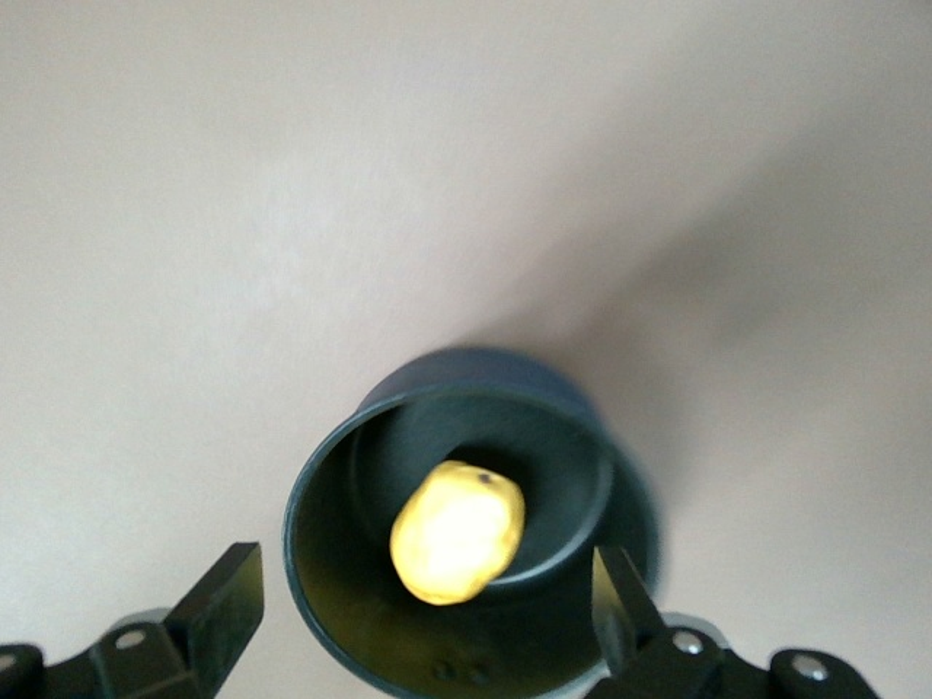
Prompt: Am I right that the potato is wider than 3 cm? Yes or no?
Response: Yes.

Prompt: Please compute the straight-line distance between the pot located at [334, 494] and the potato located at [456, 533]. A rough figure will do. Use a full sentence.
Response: From the pot to the potato it is 8 cm.

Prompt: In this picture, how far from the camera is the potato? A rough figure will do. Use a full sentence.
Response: The depth at the potato is 27 cm.

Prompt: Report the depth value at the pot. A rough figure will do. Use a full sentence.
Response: The distance from the camera to the pot is 31 cm.

